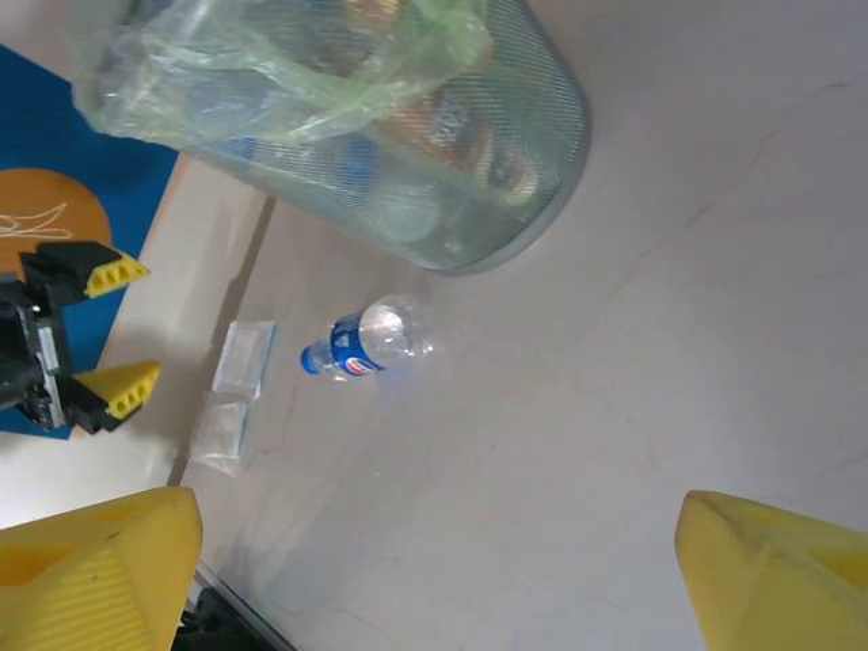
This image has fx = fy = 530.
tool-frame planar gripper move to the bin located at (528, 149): right 0.064 metres, then up 0.014 metres
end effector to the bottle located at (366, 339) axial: 0.319 metres
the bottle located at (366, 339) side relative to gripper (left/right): left
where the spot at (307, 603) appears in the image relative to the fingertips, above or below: below
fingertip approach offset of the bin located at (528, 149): 0.324 metres
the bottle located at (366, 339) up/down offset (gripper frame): down 0.136 metres
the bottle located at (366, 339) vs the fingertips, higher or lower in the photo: higher
